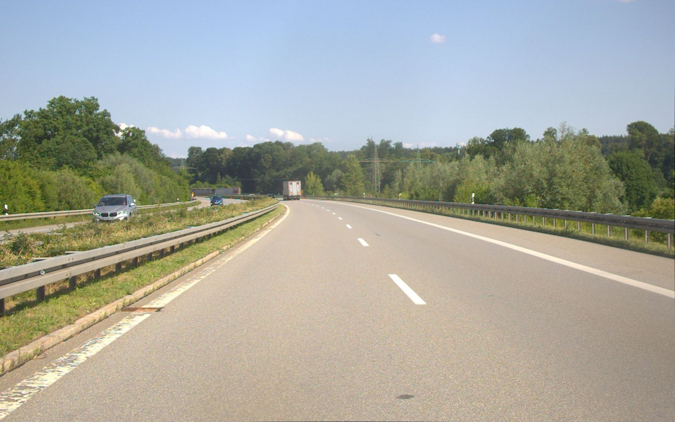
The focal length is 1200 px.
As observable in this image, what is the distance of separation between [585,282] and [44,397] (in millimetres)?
12229

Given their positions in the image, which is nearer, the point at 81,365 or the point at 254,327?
the point at 81,365

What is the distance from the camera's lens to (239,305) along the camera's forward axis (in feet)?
54.5

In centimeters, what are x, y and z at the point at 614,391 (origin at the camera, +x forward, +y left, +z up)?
(932, -216, -142)

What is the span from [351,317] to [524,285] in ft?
17.2

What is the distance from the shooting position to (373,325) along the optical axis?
547 inches

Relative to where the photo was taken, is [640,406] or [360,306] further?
[360,306]

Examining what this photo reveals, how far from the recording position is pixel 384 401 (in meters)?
8.84

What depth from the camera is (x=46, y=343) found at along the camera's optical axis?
1183cm

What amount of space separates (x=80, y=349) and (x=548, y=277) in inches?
418

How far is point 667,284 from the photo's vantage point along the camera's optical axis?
19012 millimetres

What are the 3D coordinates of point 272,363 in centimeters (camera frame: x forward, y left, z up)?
(1083, 56, -140)

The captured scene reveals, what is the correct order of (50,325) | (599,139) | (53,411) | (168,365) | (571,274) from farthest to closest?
(599,139), (571,274), (50,325), (168,365), (53,411)

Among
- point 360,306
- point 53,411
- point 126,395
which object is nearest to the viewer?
point 53,411

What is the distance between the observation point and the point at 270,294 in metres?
18.2

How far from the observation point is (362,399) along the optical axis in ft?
29.2

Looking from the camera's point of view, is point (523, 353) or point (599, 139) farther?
point (599, 139)

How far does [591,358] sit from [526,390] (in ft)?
6.35

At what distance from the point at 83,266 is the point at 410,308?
439 cm

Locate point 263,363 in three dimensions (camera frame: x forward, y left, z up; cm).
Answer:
(1081, 64, -140)

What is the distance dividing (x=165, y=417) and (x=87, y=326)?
17.5 feet

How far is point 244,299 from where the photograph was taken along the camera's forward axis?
1747 cm

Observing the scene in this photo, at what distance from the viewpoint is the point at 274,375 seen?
10.2m
